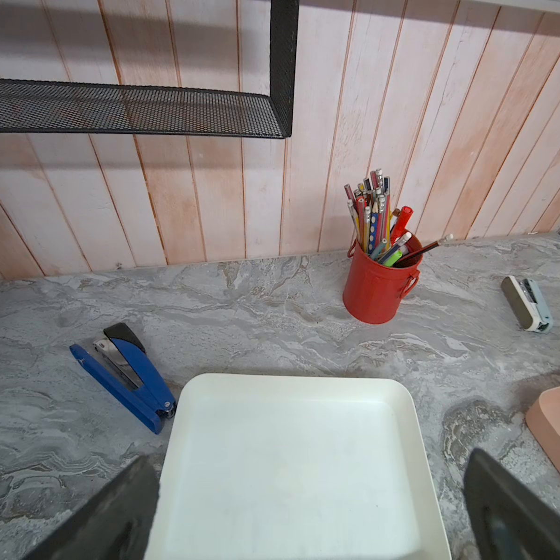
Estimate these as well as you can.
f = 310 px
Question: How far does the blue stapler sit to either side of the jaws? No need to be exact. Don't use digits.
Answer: left by twenty-two centimetres

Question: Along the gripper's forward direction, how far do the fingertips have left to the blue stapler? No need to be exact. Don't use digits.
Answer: twenty-three centimetres

